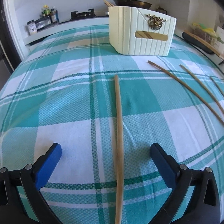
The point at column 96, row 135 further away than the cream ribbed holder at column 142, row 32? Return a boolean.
False
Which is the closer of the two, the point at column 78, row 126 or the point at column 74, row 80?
The point at column 78, row 126.
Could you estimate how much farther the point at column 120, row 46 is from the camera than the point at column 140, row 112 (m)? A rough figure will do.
0.08 m.
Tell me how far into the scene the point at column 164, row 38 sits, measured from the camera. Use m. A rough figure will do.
0.20 m.
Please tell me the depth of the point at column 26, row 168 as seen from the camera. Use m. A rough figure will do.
0.05 m.
